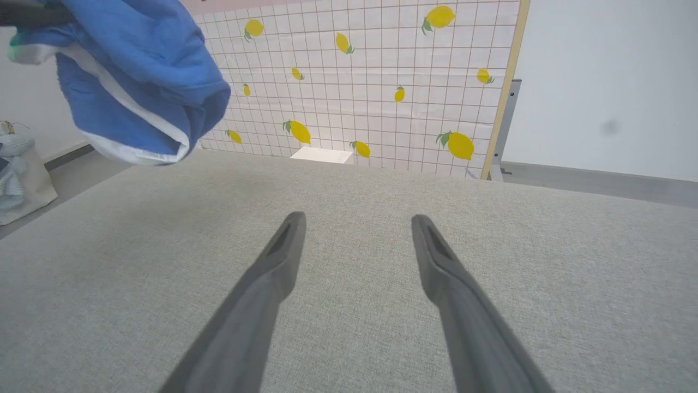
What is the depth separation between the point at x=509, y=49 and the point at x=240, y=41, the farther of the two?
A: 120 mm
B: 29 mm
C: 244 mm
D: 59 mm
C: 244 mm
Check: the point at x=455, y=39 nearer than 1000 mm to camera?
A: No
B: Yes
B: Yes
Report the point-to-point distance between the point at x=72, y=66 and the point at x=240, y=41.
A: 816 mm
B: 1319 mm
A: 816 mm
how far away is the point at x=441, y=298 from the camera in this shot
A: 33 mm
B: 52 mm
C: 127 mm
D: 81 mm
D: 81 mm
Depth of the point at x=72, y=66 from the viewer?
A: 231 mm
B: 131 mm
A: 231 mm
